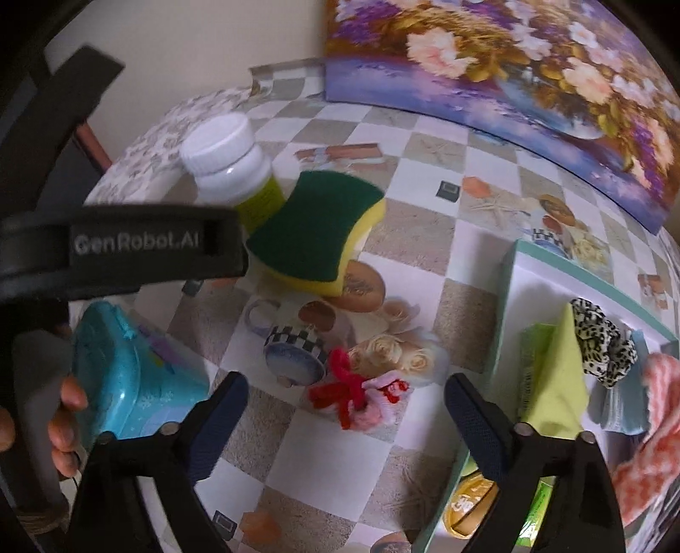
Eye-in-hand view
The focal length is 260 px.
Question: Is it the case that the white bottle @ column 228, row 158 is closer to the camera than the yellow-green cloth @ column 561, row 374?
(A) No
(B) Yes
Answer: A

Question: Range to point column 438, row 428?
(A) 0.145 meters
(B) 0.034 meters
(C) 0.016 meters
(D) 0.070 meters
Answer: A

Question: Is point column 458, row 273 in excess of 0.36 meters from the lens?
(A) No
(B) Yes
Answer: A

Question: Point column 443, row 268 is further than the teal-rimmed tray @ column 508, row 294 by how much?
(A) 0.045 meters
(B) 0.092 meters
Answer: A

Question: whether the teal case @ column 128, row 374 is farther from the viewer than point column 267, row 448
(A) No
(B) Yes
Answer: A

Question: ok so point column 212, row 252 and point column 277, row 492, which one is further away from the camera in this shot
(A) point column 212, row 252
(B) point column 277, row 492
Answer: B

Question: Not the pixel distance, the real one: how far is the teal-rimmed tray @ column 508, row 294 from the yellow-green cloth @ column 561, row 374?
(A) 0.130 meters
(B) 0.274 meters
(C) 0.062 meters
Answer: C

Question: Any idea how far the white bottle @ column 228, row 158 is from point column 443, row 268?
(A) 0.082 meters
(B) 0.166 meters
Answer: B

